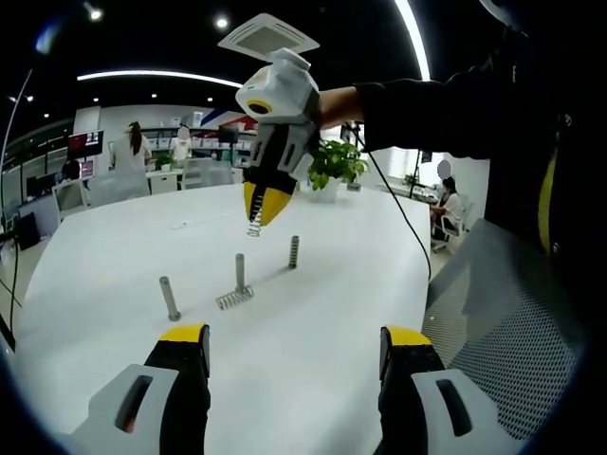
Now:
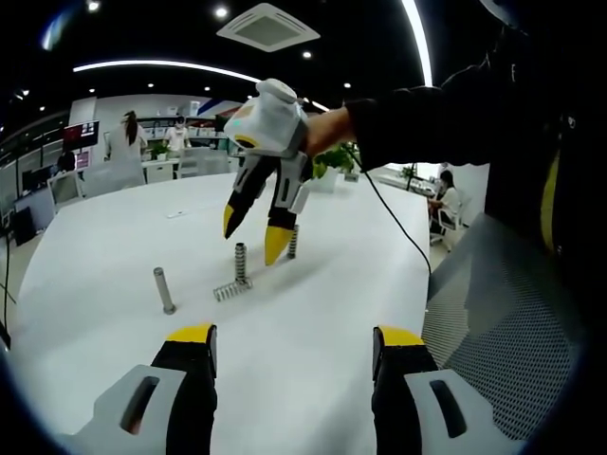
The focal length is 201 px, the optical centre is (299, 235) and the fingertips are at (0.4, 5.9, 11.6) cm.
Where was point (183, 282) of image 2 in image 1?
[188, 291]
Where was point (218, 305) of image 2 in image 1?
[221, 313]
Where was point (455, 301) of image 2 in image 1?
[454, 307]
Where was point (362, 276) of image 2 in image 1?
[366, 283]
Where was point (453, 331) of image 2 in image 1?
[452, 337]
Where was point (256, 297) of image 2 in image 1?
[258, 305]
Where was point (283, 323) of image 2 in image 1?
[283, 330]
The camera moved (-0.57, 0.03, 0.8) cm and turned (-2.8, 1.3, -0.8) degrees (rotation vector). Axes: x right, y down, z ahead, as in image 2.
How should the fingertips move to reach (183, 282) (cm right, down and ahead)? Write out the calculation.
Same point in image 1: (188, 291)
Lens distortion: too large to triangulate
Estimated depth ≈ 24.3 cm
Right of the camera ≈ -16.2 cm
Down from the camera ≈ 6.5 cm
Offset = (right, down, depth) - fingertips = (-16.2, 6.5, 24.3) - (0.4, 5.9, 11.6) = (-16.6, 0.6, 12.7) cm
Would the fingertips close on that exact spot? no
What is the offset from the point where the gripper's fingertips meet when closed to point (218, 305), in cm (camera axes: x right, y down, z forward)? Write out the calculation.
Same point in image 1: (221, 313)
Lens distortion: too large to triangulate
Estimated depth ≈ 21.9 cm
Right of the camera ≈ -9.8 cm
Down from the camera ≈ 8.5 cm
Offset = (right, down, depth) - fingertips = (-9.8, 8.5, 21.9) - (0.4, 5.9, 11.6) = (-10.2, 2.6, 10.3) cm
Would the fingertips close on that exact spot? no
